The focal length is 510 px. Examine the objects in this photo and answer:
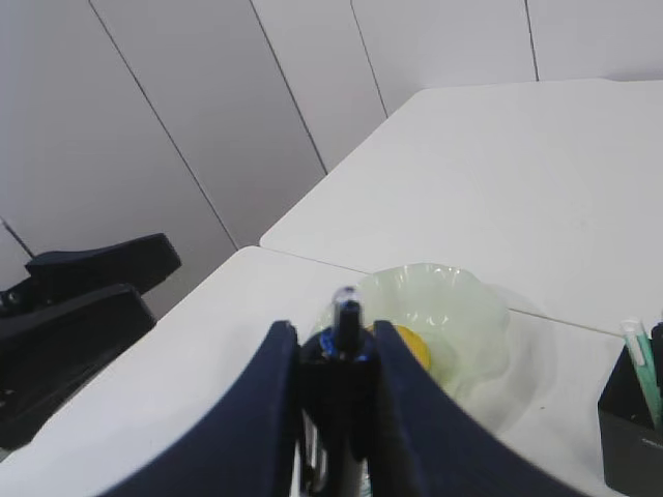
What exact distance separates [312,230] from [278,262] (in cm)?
8.9

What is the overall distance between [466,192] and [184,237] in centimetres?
82.0

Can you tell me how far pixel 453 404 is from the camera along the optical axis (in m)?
0.082

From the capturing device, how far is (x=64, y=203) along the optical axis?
1.126m

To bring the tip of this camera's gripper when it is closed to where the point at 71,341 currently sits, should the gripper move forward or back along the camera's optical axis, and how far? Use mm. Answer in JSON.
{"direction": "forward", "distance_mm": 131}

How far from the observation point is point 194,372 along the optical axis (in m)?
0.699

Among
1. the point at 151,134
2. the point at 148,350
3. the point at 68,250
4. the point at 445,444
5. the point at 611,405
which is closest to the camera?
the point at 445,444

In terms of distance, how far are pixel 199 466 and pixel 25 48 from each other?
47.27 inches

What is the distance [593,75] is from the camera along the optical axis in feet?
3.268

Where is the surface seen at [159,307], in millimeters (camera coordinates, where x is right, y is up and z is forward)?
(-455, -204, 1329)

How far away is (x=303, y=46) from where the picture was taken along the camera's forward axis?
142.7 cm

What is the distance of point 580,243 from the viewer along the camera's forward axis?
2.082 ft

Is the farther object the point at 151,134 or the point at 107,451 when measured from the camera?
the point at 151,134

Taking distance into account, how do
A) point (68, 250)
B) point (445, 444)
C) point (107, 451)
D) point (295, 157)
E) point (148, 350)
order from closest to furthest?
1. point (445, 444)
2. point (107, 451)
3. point (148, 350)
4. point (68, 250)
5. point (295, 157)

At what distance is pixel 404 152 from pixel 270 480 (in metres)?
0.972

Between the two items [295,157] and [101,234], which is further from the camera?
[295,157]

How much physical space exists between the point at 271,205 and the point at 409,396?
1.509 m

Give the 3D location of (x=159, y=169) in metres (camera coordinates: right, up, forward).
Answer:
(-0.437, 0.149, 1.278)

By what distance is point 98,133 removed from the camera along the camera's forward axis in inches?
45.62

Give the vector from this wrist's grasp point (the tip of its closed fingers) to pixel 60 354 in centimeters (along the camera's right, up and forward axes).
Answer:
(-13.2, -3.6, 12.9)

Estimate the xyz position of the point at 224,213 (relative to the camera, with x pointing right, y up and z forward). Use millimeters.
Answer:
(-311, 42, 1445)

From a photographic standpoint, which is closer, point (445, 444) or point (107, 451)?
point (445, 444)

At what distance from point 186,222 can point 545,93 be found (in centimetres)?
91.4

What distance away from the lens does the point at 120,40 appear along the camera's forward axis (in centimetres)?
116.9

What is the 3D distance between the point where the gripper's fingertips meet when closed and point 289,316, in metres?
0.611

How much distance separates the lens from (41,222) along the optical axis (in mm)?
1097

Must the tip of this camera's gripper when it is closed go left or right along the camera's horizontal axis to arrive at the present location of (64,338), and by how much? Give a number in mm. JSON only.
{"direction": "left", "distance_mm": 130}
